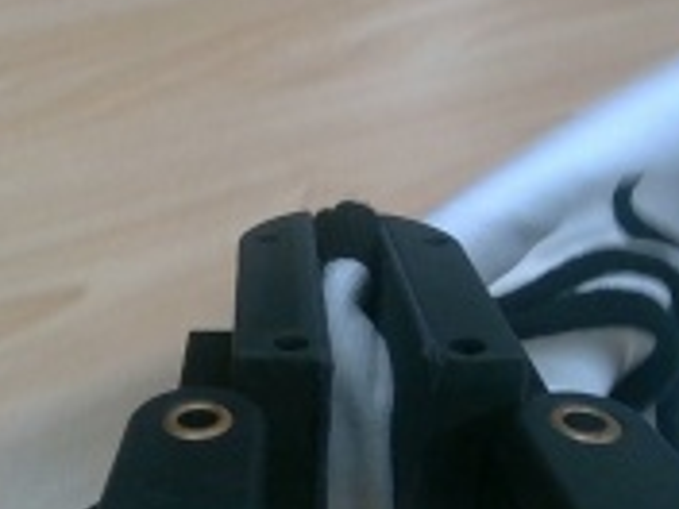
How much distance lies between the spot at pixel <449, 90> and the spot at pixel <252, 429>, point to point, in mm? 233 millimeters
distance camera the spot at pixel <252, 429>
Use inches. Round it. Roughly 3 inches from the viewpoint.
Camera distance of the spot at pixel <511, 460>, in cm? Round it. Looks like 7 centimeters.
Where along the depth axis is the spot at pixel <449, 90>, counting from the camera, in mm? It's 286 millimeters away.
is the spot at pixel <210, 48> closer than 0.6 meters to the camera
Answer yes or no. yes
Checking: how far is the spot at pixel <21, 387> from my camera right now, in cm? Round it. I'd say 17 centimeters.
